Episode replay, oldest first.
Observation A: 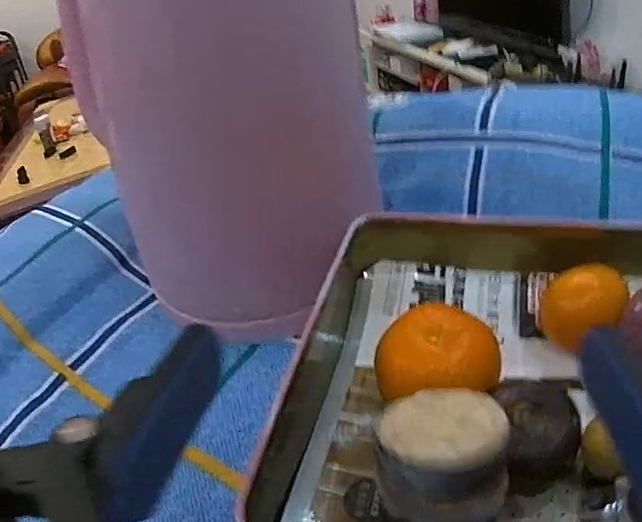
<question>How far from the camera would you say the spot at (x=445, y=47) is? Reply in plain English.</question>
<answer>The z-distance from the camera to the spot at (x=445, y=47) is 69 in.</answer>
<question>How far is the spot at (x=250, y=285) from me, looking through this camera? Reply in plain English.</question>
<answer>Seen from the camera, the spot at (x=250, y=285) lies at a depth of 8 in.</answer>
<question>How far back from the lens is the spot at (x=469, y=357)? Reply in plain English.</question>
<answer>The camera is separated from the spot at (x=469, y=357) by 6 in.</answer>
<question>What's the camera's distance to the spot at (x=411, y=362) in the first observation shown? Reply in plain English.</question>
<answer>The spot at (x=411, y=362) in the first observation shown sits 6 in from the camera.</answer>
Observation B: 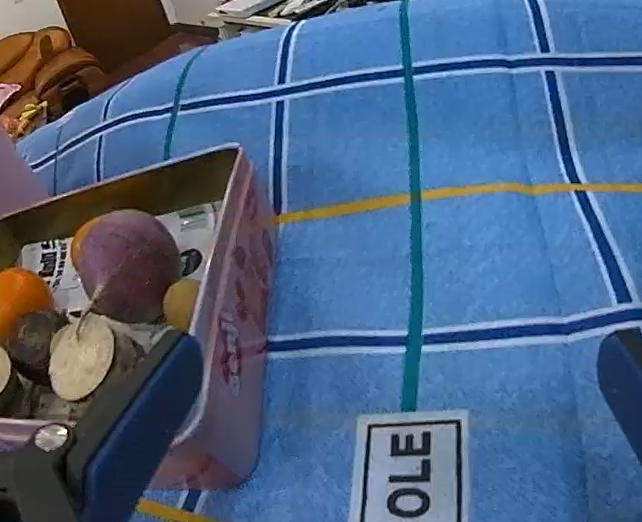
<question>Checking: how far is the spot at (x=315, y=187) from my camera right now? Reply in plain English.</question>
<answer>The camera is separated from the spot at (x=315, y=187) by 10 in.</answer>
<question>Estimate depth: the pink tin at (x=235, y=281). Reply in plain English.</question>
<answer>Measured from the camera, the pink tin at (x=235, y=281) is 7 in away.</answer>
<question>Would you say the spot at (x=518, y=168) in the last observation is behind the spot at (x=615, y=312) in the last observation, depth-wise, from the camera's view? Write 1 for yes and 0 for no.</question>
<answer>1</answer>
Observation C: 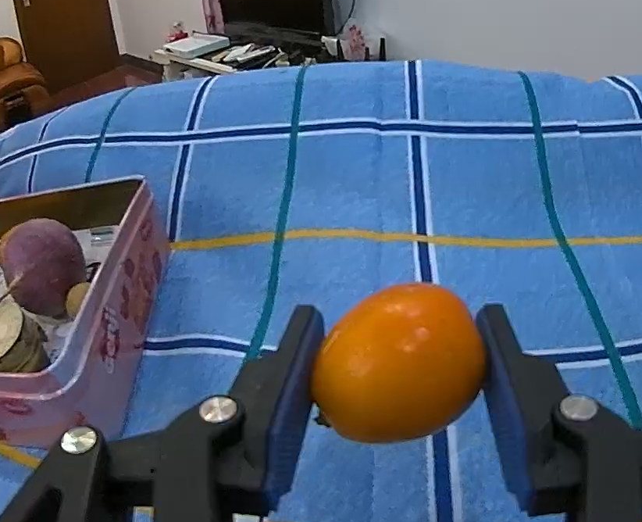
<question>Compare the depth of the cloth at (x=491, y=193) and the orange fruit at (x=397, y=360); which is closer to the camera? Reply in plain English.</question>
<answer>Between the cloth at (x=491, y=193) and the orange fruit at (x=397, y=360), the one that comes first in depth is the orange fruit.</answer>
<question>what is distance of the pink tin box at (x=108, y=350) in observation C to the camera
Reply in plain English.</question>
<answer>The camera's distance to the pink tin box at (x=108, y=350) in observation C comes out to 8 in.</answer>
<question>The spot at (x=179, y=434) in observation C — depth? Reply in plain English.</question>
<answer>The estimated depth of the spot at (x=179, y=434) in observation C from the camera is 3 in.</answer>
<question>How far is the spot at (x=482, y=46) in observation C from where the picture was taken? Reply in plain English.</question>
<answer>Looking through the camera, the spot at (x=482, y=46) in observation C is about 51 in away.</answer>
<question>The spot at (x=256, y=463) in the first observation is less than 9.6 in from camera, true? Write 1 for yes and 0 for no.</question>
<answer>1</answer>
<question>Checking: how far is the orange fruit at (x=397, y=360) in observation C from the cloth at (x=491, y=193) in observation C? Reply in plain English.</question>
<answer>The real-world distance between the orange fruit at (x=397, y=360) in observation C and the cloth at (x=491, y=193) in observation C is approximately 8 in.</answer>
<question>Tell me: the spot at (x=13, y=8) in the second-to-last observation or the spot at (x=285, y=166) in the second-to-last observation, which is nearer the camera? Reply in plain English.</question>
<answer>Of the two, the spot at (x=13, y=8) in the second-to-last observation and the spot at (x=285, y=166) in the second-to-last observation, the one nearest the camera is the spot at (x=285, y=166) in the second-to-last observation.</answer>
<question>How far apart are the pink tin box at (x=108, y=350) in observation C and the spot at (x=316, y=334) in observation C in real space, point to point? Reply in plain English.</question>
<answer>As the crow flies, the pink tin box at (x=108, y=350) in observation C to the spot at (x=316, y=334) in observation C is 5 in.</answer>
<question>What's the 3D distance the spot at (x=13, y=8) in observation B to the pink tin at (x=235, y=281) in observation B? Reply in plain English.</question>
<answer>The vector from the spot at (x=13, y=8) in observation B to the pink tin at (x=235, y=281) in observation B has a length of 170 in.</answer>
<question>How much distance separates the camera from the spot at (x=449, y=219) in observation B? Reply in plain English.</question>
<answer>The depth at the spot at (x=449, y=219) in observation B is 8 in.</answer>
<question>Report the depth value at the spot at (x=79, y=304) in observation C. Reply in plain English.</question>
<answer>The z-distance from the camera to the spot at (x=79, y=304) in observation C is 9 in.</answer>
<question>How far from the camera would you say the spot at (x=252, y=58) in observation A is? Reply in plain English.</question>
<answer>In camera coordinates, the spot at (x=252, y=58) in observation A has a depth of 6 in.</answer>
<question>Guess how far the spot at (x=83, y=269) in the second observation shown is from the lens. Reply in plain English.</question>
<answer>By my estimate, the spot at (x=83, y=269) in the second observation shown is 8 in from the camera.</answer>
